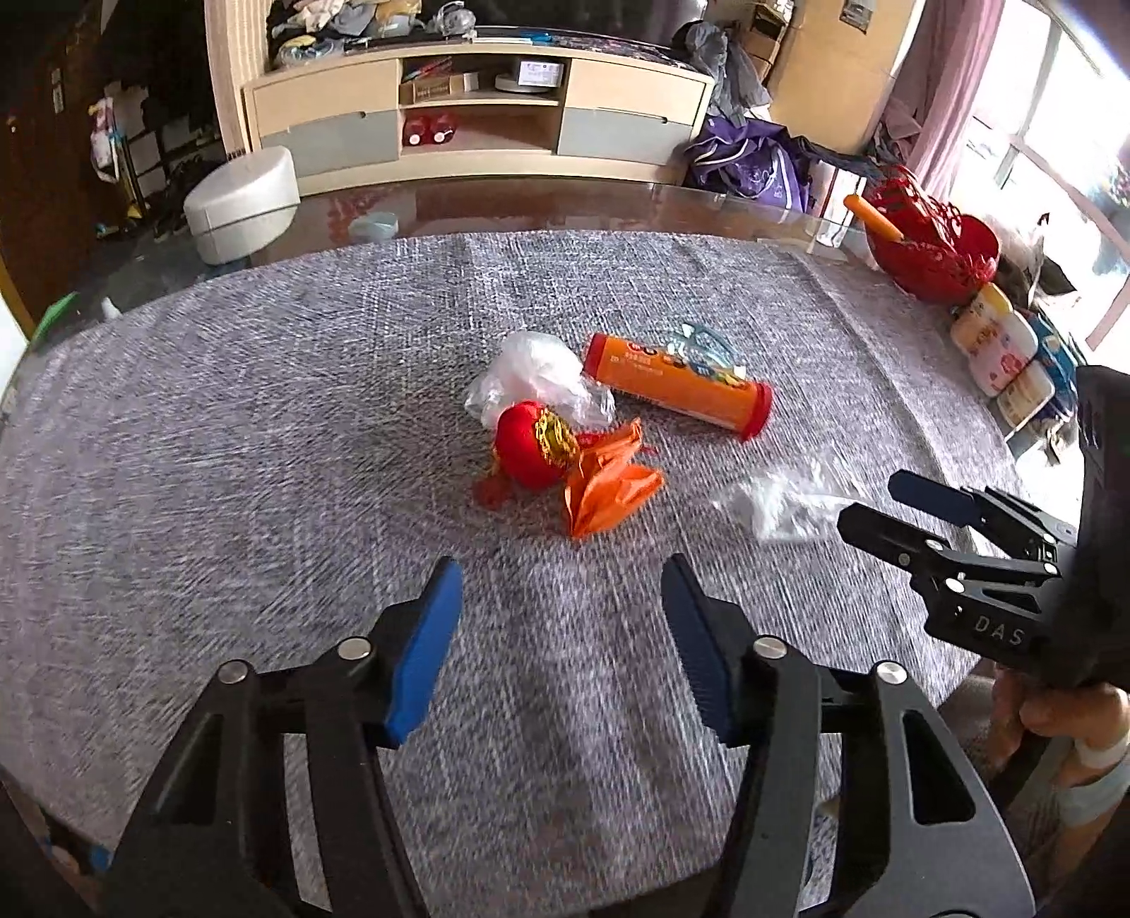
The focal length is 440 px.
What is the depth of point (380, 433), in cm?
19.3
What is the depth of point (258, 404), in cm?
19.0
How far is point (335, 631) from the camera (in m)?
0.143
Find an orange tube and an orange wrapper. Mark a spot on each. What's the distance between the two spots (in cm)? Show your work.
Orange tube: pixel (704, 393), depth ~ 20.3 cm
Orange wrapper: pixel (606, 486), depth ~ 16.1 cm
Offset in the image plane ~ 6.7 cm
Depth offset = 20.3 - 16.1 = 4.2 cm
Straight-line distance = sqrt(offset in the image plane**2 + depth offset**2) = sqrt(6.7**2 + 4.2**2) = 7.9 cm
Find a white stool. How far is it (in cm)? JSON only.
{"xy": [241, 208], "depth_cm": 67.6}
